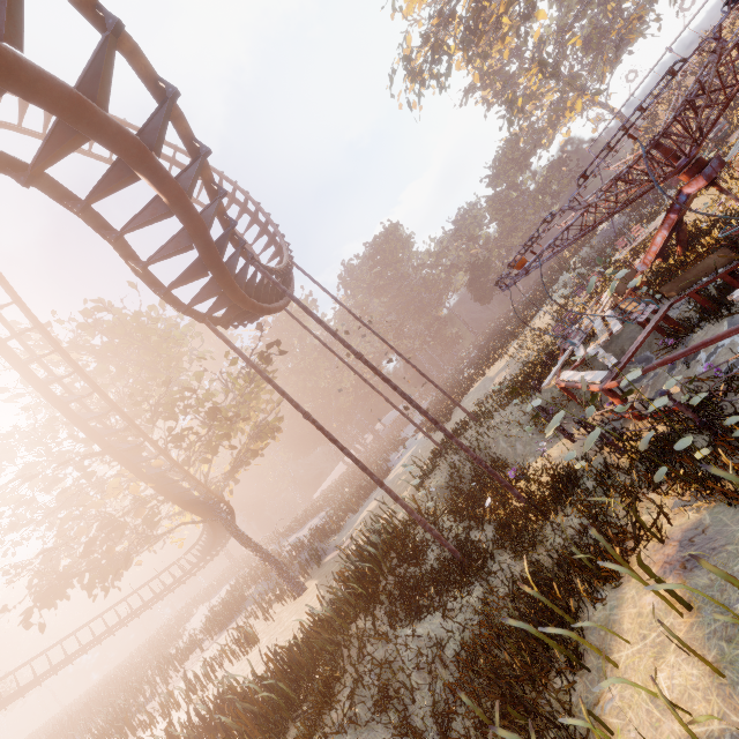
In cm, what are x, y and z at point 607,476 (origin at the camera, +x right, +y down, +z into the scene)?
(492, 221, 763)

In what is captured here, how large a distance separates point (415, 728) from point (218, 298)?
9621 mm

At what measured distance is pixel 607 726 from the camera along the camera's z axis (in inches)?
159

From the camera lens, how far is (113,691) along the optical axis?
2853 centimetres

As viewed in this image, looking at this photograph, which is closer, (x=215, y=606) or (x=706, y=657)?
(x=706, y=657)

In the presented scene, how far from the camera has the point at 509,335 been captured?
1218 inches

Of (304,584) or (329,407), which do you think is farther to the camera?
(329,407)

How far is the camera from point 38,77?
11.6 ft

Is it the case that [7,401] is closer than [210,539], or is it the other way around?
[7,401]

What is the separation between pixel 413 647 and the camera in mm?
7441

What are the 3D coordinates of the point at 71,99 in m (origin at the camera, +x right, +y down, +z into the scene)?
(-3.10, -2.80, 3.84)

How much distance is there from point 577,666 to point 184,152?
24.2 metres

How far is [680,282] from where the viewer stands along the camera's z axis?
8.11m

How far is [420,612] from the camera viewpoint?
8.44 metres

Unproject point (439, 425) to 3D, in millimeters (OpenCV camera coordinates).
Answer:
(1767, 1416, 9344)

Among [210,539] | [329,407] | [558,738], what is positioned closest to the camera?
[558,738]

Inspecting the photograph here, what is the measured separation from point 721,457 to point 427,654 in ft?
19.9

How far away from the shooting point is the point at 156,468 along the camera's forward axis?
52.9 feet

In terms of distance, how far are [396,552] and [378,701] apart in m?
3.65

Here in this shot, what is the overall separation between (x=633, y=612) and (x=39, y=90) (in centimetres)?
884

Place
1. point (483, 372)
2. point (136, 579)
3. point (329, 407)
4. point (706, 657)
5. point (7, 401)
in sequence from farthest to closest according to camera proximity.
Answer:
point (136, 579)
point (329, 407)
point (483, 372)
point (7, 401)
point (706, 657)

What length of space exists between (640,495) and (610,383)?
2.45 metres

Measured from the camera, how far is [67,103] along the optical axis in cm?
383
